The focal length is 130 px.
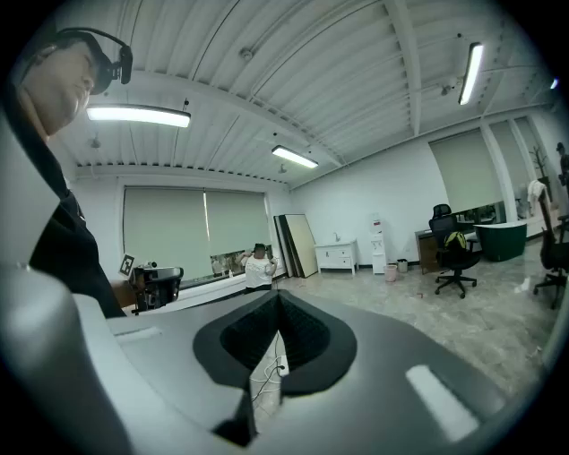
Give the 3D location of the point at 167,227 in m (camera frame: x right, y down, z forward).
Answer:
(-2.401, 0.023, 2.243)

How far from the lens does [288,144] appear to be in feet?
7.883

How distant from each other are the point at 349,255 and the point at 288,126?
2.939m

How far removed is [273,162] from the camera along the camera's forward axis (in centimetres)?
300.9

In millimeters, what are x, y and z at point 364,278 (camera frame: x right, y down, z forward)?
(1703, 1088, 2568)

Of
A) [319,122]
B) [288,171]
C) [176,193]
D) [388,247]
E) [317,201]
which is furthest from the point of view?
[317,201]

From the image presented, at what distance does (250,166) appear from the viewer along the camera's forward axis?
9.749ft

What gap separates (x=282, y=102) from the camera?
140.7 cm

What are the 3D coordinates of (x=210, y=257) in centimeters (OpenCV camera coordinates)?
(-167.0, 68.5, 278.0)

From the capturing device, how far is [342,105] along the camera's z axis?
4.944ft

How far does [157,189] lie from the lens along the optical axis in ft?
7.021

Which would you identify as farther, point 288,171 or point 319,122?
point 288,171

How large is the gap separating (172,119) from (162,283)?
5.514ft

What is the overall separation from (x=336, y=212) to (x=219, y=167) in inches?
125.91

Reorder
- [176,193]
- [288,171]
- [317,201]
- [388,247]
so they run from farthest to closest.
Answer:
[317,201] → [288,171] → [388,247] → [176,193]

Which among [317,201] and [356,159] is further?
[317,201]

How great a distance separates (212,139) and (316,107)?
1.696m

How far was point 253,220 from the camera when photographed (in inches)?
145.98

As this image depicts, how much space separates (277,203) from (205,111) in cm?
313.1

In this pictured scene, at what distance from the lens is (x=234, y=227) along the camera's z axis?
3298mm

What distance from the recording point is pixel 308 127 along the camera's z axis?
197.7cm

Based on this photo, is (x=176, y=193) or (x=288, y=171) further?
(x=288, y=171)

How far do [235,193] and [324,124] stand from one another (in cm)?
267.2
